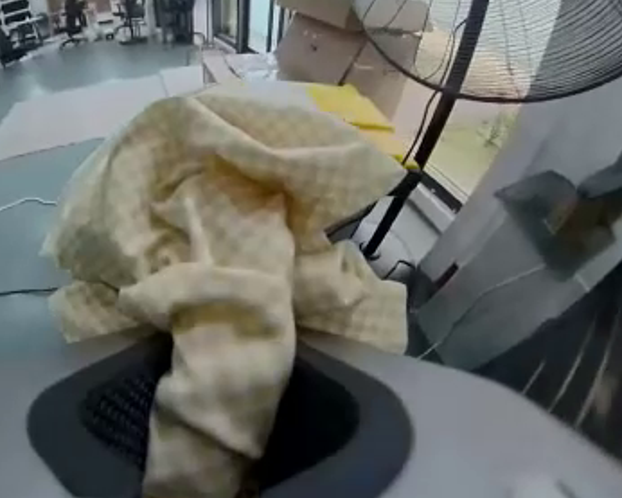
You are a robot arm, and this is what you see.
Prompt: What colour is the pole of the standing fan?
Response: Black

Prompt: How far from the camera would you say the cloth at <213, 222> is? [mm]
Response: about 91 mm

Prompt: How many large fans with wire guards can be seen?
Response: One fan

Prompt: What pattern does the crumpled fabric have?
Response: It has a checked pattern.

